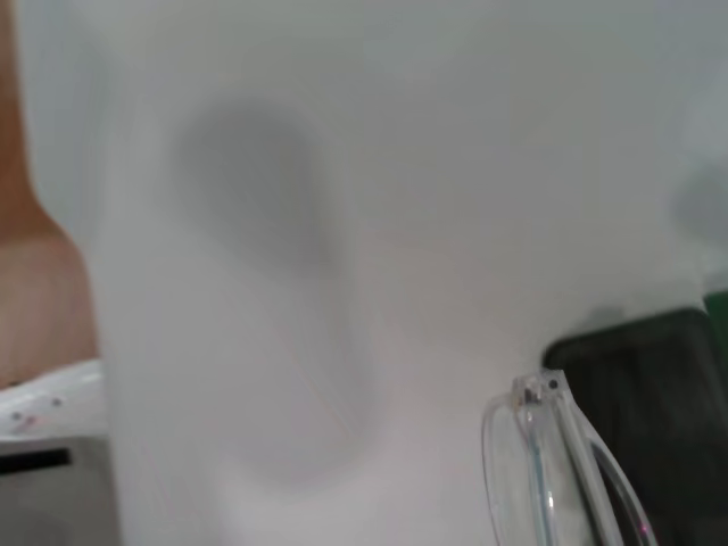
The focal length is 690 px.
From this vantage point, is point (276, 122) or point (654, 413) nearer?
point (654, 413)

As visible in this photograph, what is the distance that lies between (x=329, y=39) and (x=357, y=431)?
7.18 inches

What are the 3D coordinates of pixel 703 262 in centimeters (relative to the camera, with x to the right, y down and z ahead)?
(13.3, -0.5, 27.8)

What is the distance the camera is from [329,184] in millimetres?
314

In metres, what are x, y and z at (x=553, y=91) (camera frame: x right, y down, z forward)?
(0.079, -0.080, 0.301)

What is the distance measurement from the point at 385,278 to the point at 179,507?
0.13 m

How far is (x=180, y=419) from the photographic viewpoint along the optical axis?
0.31 m

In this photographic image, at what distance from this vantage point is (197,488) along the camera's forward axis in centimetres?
30.0

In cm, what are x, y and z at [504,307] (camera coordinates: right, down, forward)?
(5.6, 1.4, 29.1)

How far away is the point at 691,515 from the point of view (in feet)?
0.83

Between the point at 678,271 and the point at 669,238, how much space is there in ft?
0.05

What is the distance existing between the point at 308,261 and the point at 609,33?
6.45 inches

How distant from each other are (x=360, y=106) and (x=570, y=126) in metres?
0.09

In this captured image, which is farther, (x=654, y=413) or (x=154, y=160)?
(x=154, y=160)

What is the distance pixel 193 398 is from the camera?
307 mm

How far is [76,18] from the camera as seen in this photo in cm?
35.1

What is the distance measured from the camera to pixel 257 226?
0.32 m

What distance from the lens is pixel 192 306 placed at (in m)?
0.32

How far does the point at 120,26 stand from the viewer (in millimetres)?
346

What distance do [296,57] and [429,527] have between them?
0.720 ft
